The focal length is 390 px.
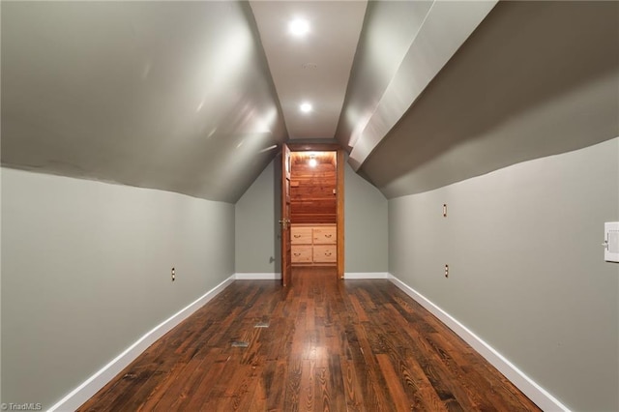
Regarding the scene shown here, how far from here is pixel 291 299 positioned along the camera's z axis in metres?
4.49

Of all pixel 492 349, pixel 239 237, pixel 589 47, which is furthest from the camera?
pixel 239 237

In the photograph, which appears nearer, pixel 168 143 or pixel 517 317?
pixel 517 317

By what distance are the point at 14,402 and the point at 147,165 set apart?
4.69 feet

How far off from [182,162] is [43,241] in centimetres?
140

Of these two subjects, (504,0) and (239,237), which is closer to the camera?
(504,0)

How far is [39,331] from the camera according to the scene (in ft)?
5.57

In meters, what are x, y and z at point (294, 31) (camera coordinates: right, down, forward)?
(-0.10, -1.13, 2.55)

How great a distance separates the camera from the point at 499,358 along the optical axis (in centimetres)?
235

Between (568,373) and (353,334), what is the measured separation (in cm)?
164

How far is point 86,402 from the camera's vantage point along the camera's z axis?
1.97 metres

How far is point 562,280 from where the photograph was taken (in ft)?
5.85

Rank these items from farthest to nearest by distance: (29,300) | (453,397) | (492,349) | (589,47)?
(492,349)
(453,397)
(29,300)
(589,47)

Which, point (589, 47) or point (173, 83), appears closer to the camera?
point (589, 47)

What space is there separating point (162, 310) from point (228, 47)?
2036 millimetres

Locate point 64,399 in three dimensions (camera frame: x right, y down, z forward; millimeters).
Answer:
(-1133, 896, 1824)

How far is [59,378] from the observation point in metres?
1.81

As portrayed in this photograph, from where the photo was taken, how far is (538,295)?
1.97 meters

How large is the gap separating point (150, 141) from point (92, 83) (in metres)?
0.79

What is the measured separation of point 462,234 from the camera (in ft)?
9.94

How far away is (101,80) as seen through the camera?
1.58 meters

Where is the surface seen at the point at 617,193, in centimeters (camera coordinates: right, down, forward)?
(113, -4, 145)

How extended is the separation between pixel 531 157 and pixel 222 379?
207 cm
